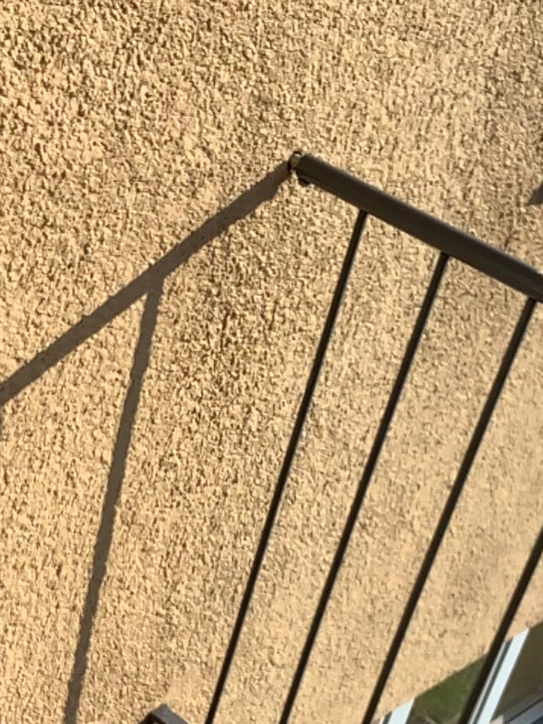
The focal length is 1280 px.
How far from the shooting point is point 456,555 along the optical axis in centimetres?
288

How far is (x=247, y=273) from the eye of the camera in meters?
1.75

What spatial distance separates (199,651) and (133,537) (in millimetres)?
381

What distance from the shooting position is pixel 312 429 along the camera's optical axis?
207 centimetres

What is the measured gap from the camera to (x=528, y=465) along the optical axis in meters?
2.71

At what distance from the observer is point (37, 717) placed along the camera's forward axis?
1.87 meters

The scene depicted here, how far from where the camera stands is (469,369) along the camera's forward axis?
2356mm

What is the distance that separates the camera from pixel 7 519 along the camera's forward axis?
1617 mm

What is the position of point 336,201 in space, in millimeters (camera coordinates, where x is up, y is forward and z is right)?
(225, 1844, 92)

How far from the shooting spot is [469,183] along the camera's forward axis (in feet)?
6.84

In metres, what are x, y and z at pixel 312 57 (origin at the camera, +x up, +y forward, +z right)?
(0.38, 1.64, 0.05)

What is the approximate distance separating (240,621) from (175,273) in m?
0.78

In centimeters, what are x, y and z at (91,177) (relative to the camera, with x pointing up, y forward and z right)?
(21, 145, -20)

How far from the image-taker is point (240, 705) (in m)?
2.32
